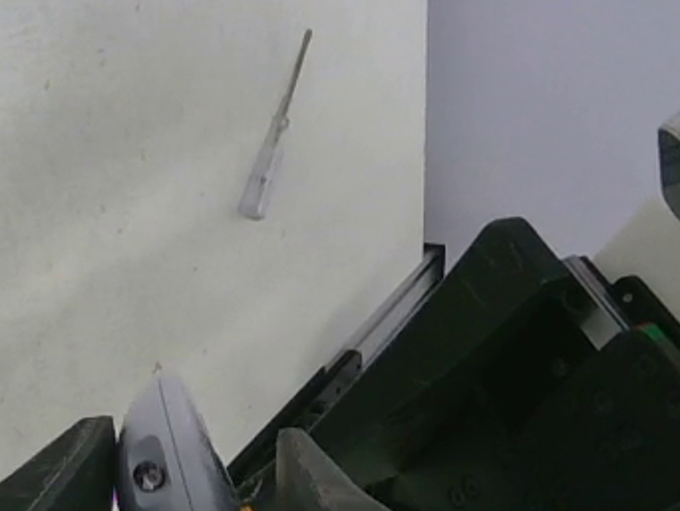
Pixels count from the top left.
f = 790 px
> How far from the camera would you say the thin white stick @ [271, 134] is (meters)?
Approx. 0.500 m
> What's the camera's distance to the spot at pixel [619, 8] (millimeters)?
Approx. 689 mm
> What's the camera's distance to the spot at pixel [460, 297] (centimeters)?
Approx. 20.7 cm
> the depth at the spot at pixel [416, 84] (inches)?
Approx. 28.2 in
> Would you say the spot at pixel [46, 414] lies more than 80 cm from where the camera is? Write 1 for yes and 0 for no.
0
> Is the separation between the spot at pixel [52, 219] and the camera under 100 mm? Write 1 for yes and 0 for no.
0
